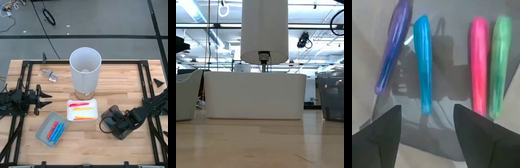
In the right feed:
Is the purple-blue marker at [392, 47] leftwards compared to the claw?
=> Yes
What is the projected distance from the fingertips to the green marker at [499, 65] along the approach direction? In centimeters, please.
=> 3.1 centimeters
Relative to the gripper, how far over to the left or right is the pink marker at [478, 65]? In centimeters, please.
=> Right: 4.6 centimeters
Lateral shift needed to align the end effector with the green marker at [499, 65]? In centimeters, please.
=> Right: 6.3 centimeters
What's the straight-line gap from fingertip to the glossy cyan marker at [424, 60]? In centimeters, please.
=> 4.4 centimeters
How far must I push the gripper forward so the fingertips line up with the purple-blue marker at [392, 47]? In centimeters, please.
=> 5.1 centimeters
